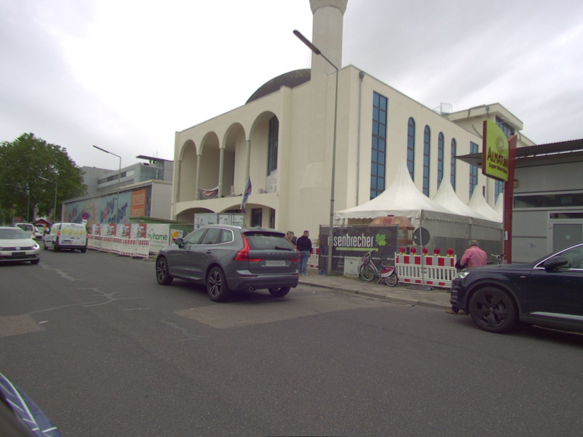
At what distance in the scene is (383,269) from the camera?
1197 cm

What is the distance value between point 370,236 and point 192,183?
29.9 meters

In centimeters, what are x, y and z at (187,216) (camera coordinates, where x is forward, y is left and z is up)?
(3930, 1097, 23)

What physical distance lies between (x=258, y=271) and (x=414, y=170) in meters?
22.7

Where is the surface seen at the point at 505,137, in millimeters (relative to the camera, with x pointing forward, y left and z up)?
(11849, -7173, 2634)

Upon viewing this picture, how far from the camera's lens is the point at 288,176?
25.8m

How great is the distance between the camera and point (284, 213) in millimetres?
25498

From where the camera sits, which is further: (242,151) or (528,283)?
(242,151)

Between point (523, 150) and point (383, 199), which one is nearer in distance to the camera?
point (523, 150)

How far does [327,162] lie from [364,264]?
11.4 metres

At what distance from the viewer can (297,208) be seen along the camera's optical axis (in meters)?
24.9

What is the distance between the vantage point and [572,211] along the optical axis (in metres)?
12.7

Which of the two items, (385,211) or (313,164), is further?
(313,164)

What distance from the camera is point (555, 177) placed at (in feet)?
43.2

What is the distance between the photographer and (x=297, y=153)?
25232 mm

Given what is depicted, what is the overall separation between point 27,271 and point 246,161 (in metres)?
18.7

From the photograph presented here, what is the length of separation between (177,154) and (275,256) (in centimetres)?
3448

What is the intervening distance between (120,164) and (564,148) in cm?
3480

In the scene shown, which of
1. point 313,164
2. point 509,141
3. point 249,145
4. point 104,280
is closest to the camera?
point 104,280

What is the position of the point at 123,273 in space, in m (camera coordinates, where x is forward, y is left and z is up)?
(12.55, 5.65, -1.80)

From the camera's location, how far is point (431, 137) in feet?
94.1

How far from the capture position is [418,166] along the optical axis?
27.3 meters

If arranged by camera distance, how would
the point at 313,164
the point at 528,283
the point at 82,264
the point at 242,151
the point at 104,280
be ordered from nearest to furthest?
the point at 528,283 → the point at 104,280 → the point at 82,264 → the point at 313,164 → the point at 242,151
